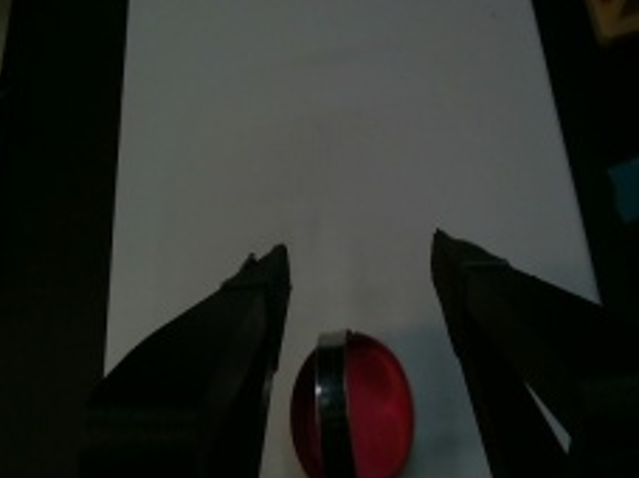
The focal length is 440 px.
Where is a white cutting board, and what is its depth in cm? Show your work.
Location: (347, 97)
Edge pixels: (116, 210), (575, 210)
Size in pixels = 575 - 116 = 459 px
Real size ≈ 26.0 cm
Distance from the camera = focal length · real size / size in pixels = 440 · 26.0 / 459 = 24.9 cm
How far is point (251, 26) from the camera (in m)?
0.29
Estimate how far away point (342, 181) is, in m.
0.24
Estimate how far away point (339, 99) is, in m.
0.26
